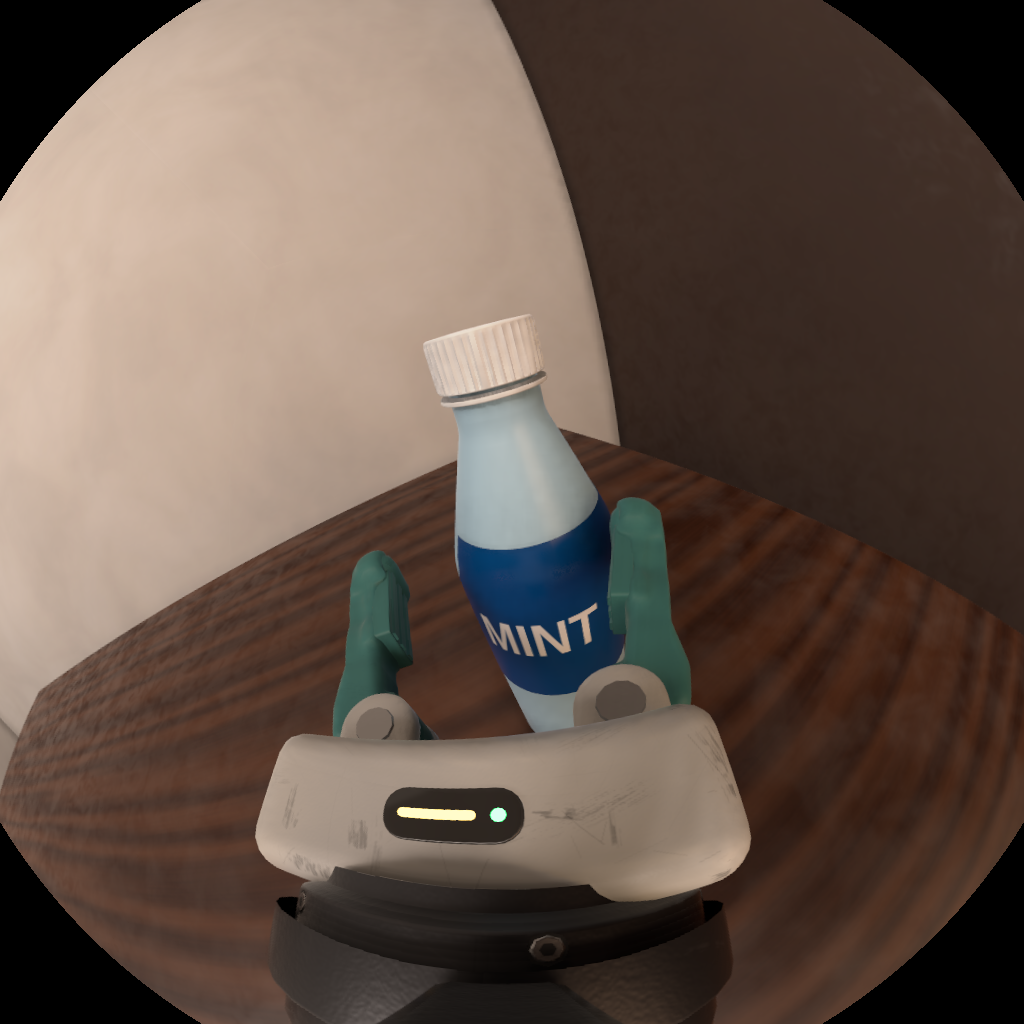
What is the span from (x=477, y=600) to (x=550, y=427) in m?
0.066

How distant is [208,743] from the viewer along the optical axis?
20.8 centimetres

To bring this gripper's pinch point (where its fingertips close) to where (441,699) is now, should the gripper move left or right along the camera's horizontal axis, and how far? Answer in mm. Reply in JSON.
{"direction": "left", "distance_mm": 49}

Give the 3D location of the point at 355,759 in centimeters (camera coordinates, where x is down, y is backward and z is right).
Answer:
(3.8, -4.2, -2.4)

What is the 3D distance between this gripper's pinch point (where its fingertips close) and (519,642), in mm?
37

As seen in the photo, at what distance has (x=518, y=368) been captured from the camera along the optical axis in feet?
0.317

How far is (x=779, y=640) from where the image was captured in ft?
0.646

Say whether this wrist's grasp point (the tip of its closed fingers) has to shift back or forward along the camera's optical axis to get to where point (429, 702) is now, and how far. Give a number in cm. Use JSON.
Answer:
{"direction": "forward", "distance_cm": 11.4}

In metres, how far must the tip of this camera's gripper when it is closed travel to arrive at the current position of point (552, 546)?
0.019

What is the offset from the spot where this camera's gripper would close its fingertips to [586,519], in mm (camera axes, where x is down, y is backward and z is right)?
(-11, 5, 28)

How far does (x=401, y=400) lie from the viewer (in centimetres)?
66.5

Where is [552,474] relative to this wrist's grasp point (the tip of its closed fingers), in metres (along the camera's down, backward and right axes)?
(-0.025, 0.011, 0.016)

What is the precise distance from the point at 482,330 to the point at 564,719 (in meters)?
0.174

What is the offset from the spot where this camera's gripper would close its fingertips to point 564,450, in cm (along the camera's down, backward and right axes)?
(-3.3, 0.6, 2.0)

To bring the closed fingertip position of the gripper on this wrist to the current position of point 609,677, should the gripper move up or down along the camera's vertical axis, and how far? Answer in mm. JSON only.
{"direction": "down", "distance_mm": 18}

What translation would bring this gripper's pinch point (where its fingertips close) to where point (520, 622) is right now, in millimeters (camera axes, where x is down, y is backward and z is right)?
(26, -1, 6)

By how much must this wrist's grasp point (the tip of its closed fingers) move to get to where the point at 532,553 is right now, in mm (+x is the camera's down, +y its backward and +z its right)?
(0, 10, 10)

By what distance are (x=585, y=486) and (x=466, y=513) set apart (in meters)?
0.041

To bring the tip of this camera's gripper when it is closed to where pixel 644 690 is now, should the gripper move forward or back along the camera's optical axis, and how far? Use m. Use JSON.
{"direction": "back", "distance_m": 0.064}

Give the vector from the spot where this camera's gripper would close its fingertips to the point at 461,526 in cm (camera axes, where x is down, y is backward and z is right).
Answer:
(-0.8, -0.2, -1.4)
